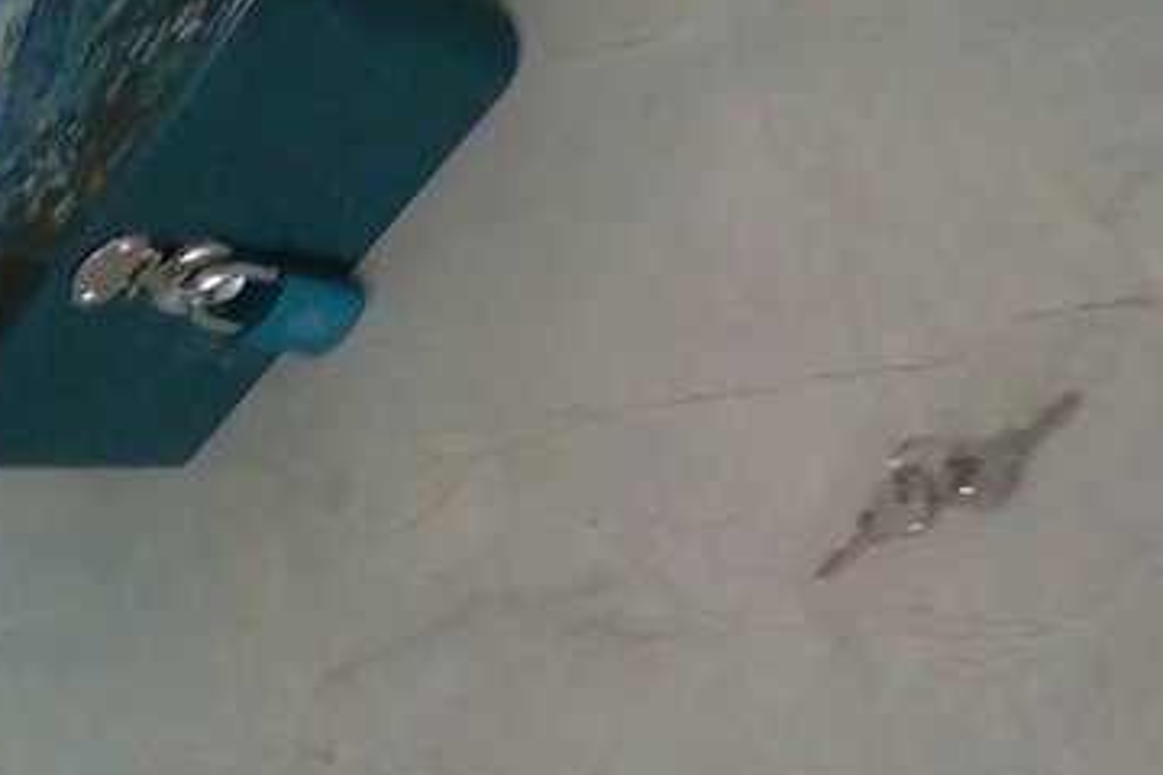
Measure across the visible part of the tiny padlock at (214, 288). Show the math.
True size ≈ 6.7 cm
Opposite edges: (84, 258), (354, 322)
Size in pixels = √((354 − 84)² + (322 − 258)²) = 277 px
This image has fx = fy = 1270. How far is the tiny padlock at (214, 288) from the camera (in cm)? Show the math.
Depth = focal length × true size ÷ size in pixels = 1270 × 6.7 ÷ 277 = 30.7 cm
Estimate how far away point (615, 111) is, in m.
0.283
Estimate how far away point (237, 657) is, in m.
0.353
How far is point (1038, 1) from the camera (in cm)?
23.5
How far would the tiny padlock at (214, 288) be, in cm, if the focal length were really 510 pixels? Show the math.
Depth = focal length × true size ÷ size in pixels = 510 × 6.7 ÷ 277 = 12.3 cm
